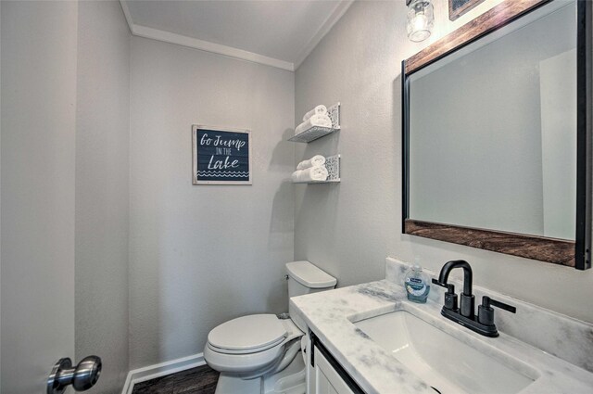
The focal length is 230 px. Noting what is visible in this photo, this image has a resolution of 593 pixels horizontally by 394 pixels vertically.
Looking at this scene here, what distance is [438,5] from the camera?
2.93ft

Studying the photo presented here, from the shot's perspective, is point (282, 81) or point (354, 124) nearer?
point (354, 124)

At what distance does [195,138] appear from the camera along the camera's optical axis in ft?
5.74

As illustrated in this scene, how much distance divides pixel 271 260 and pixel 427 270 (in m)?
1.34

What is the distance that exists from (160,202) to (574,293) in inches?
79.8

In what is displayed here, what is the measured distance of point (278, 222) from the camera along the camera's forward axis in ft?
6.70

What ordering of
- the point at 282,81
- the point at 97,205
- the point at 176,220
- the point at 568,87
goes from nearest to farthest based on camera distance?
the point at 568,87 < the point at 97,205 < the point at 176,220 < the point at 282,81

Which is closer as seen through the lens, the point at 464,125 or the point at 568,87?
the point at 568,87

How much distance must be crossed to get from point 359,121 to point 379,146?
23 cm

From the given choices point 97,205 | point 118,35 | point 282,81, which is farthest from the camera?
point 282,81

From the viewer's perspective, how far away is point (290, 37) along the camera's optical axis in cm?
173

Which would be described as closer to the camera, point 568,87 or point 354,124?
point 568,87

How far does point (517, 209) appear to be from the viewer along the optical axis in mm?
689

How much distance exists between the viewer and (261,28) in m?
1.63

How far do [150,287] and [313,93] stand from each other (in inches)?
74.1

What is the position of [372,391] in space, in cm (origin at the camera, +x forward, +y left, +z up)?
(50, -16, -42)

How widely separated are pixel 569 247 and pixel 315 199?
1.30m

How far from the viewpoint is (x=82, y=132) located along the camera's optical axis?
87 cm

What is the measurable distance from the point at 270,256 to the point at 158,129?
1.31 meters

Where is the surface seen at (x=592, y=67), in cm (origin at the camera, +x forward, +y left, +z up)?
(56, -72, 32)

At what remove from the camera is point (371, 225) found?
47.9 inches

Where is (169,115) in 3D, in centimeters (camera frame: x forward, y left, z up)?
(170, 94, 60)

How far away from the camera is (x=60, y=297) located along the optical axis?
50 centimetres
